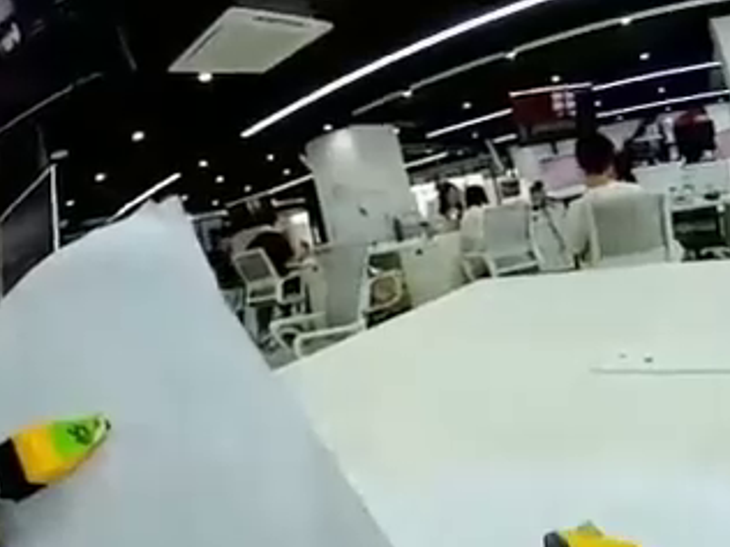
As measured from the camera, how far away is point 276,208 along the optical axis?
4.742 metres

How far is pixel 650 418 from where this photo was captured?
0.315m

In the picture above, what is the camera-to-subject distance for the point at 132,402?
0.711ft

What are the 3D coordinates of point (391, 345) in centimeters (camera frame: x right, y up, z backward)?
(4.1, -10.6, -72.5)

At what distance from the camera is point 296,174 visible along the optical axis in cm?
477.7

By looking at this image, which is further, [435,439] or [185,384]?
[435,439]

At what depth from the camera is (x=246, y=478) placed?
18.7 centimetres

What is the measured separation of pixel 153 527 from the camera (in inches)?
6.98

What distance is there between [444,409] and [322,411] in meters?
0.132

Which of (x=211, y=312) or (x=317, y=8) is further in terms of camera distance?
(x=317, y=8)

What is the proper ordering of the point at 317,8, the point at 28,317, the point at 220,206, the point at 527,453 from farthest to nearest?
the point at 220,206
the point at 317,8
the point at 527,453
the point at 28,317

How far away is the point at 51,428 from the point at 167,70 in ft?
12.145

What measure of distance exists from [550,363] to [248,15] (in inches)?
111.97

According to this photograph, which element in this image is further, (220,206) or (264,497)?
(220,206)

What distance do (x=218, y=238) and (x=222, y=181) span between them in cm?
63.1

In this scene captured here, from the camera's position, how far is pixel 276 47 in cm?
314.5

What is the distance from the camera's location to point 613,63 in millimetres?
4389

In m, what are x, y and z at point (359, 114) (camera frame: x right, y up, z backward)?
(-0.016, 1.645, -4.888)

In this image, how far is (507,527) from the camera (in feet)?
0.785

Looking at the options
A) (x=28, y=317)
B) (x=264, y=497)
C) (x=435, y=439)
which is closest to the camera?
(x=264, y=497)

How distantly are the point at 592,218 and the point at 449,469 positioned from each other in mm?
2023

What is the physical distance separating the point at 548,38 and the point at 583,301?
435.4cm

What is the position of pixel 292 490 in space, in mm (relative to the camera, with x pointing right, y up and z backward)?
(-27, -87, -182)
